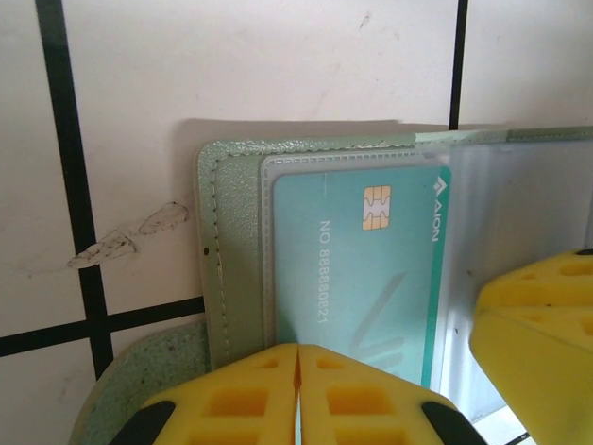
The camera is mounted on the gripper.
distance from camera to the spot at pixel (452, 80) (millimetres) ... 107
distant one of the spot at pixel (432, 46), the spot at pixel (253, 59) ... spot at pixel (432, 46)
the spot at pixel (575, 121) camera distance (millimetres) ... 140
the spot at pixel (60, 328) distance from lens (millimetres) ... 72
